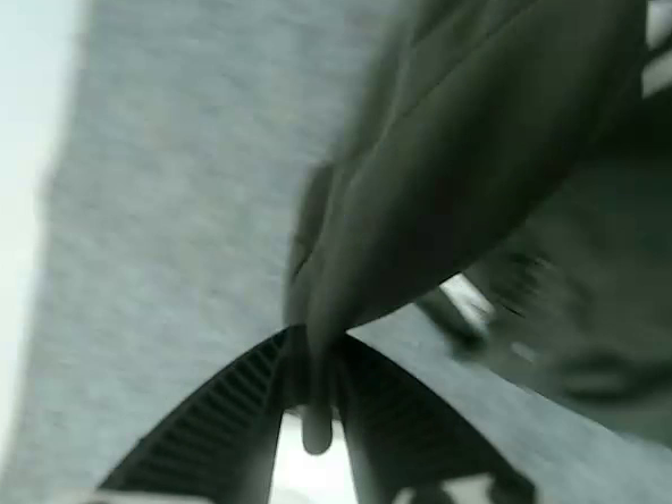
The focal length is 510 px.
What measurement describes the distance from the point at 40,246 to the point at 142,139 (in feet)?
0.470

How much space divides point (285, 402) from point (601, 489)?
0.540 feet

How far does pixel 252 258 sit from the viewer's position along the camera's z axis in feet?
0.937

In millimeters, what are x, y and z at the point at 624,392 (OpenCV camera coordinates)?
(102, 49, 180)

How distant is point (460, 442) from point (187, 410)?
51 millimetres

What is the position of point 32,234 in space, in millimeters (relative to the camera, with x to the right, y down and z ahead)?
(-231, -13, 395)

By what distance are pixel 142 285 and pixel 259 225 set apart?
10.8 cm

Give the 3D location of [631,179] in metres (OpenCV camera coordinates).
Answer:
(0.098, -0.024, 0.169)

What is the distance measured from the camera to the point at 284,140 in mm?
264

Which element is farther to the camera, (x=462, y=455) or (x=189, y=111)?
(x=189, y=111)

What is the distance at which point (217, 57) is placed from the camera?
0.279 meters

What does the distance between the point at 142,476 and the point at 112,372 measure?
1.042 ft

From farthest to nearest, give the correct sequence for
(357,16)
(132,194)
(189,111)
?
(132,194), (189,111), (357,16)

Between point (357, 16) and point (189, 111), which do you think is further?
point (189, 111)

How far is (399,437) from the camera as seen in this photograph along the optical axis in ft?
0.300

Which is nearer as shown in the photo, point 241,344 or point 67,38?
point 241,344

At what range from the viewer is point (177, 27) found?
0.292 m

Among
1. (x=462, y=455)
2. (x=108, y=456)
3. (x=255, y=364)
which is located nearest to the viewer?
(x=462, y=455)

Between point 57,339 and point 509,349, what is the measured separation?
34.6cm

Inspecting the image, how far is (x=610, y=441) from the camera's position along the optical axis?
20.4cm

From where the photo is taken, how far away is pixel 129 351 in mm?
354

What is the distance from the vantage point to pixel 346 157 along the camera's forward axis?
9.61 inches

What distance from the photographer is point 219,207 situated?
0.293 meters
